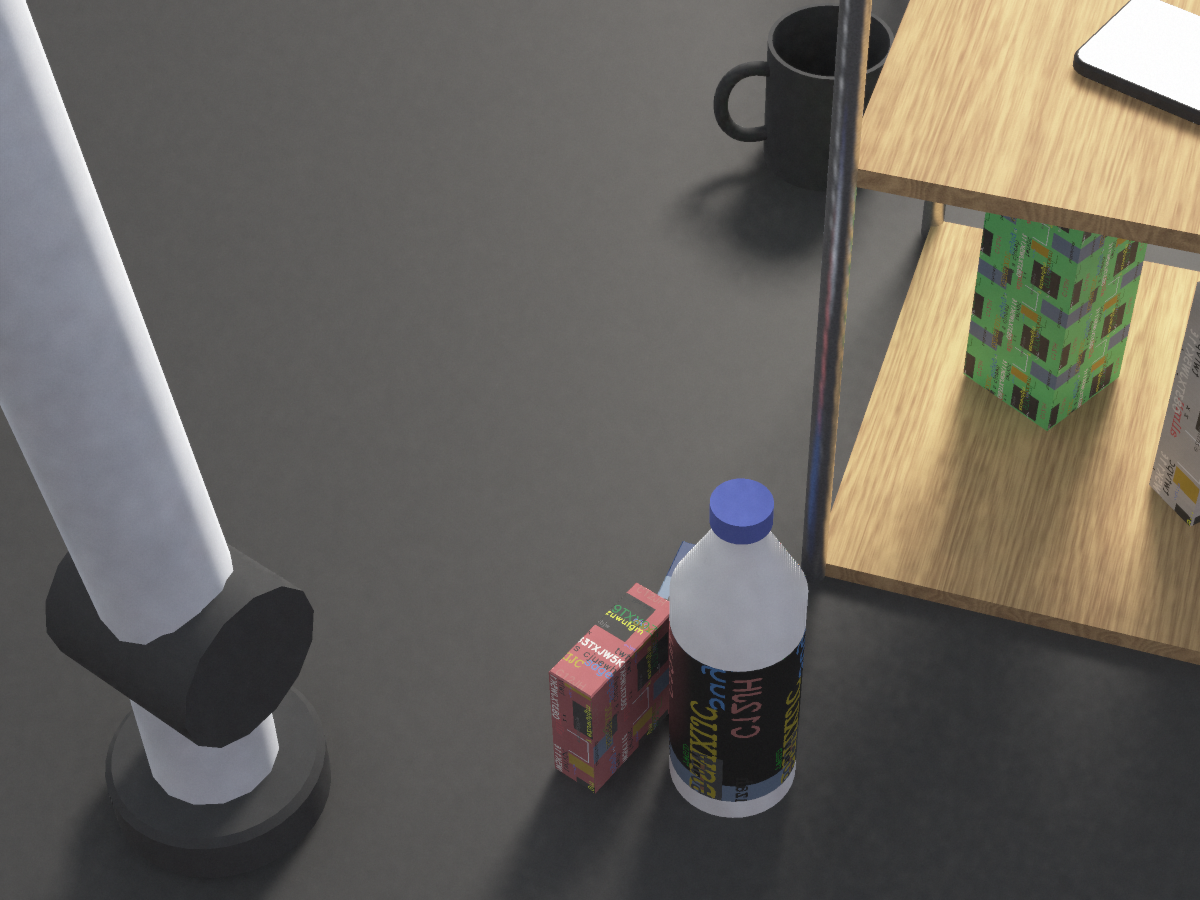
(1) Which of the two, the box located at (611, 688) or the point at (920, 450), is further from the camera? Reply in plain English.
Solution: My answer is the point at (920, 450).
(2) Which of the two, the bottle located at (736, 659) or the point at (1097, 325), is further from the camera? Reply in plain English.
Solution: My answer is the point at (1097, 325).
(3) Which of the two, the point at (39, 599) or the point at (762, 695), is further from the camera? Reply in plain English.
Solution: My answer is the point at (39, 599).
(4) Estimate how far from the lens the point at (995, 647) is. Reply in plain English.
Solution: 1.23 m or so.
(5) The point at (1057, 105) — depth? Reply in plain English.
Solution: It's about 1.07 m away.
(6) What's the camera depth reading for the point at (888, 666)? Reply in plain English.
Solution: Approximately 1.22 m.
